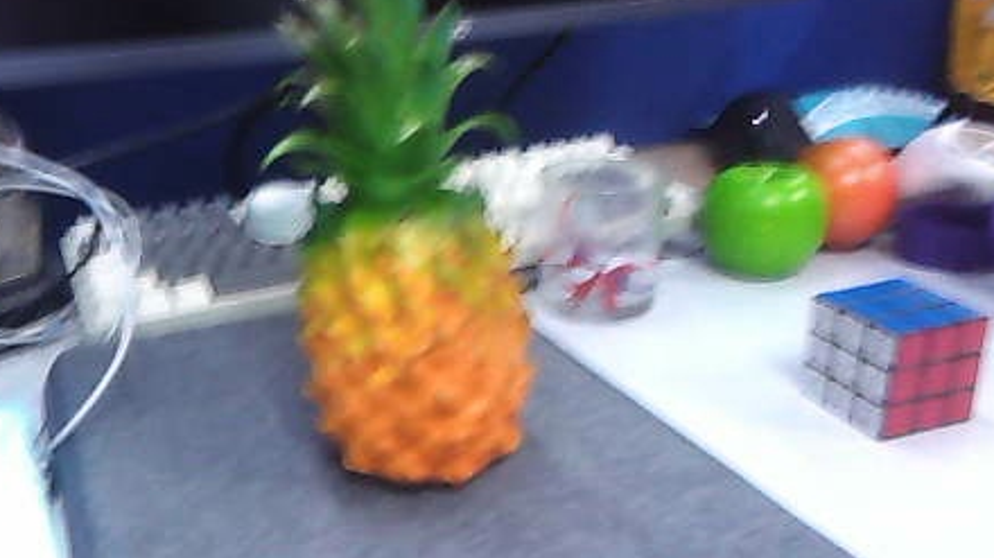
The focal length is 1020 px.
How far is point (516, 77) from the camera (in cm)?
84.2
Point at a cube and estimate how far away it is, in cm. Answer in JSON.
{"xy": [893, 353], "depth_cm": 49.1}
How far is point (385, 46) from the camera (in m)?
0.399
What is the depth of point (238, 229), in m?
0.699
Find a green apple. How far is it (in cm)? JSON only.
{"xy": [766, 211], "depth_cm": 67.8}
